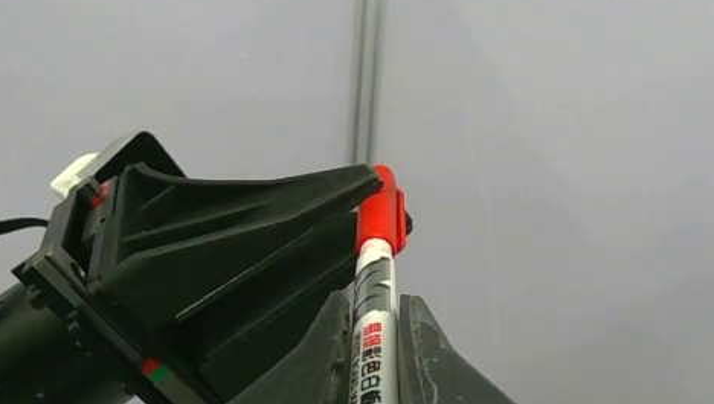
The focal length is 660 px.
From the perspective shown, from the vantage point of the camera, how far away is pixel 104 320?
0.193 metres

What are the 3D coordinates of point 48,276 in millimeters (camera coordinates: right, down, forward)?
(-86, 21, 186)

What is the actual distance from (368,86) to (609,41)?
0.338 m

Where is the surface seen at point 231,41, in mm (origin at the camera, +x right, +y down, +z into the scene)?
(-144, -183, 773)

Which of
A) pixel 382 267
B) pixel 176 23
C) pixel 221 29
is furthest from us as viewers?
pixel 221 29

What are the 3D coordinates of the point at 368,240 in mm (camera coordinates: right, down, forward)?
(3, 10, 179)

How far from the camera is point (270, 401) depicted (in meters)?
0.085

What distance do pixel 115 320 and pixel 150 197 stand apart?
0.211 feet

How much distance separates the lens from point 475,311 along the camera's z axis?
2.849 feet

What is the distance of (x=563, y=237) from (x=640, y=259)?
9.3 centimetres

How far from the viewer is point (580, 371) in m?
0.779

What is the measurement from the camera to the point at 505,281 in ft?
2.754

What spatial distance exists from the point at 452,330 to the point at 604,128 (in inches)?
13.07

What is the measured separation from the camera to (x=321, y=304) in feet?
0.665

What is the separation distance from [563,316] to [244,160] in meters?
0.431

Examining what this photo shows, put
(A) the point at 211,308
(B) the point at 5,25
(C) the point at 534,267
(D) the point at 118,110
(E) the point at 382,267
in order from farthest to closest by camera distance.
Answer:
(C) the point at 534,267
(D) the point at 118,110
(B) the point at 5,25
(A) the point at 211,308
(E) the point at 382,267

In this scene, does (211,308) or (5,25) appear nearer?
(211,308)

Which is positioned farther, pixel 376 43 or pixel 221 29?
pixel 376 43

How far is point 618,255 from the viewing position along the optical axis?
74.9cm

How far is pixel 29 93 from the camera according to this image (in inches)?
23.76

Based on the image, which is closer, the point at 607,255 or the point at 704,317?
the point at 704,317

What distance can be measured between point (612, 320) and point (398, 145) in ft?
1.226

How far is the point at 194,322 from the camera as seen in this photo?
20.0 cm
